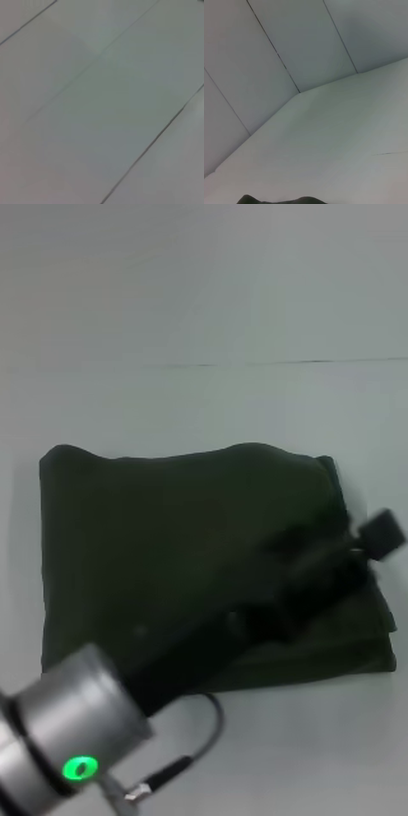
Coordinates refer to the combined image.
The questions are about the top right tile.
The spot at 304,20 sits 1131mm from the camera.
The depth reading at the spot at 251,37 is 1240mm.
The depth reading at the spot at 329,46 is 1125mm.
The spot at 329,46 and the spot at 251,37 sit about 382mm from each other.
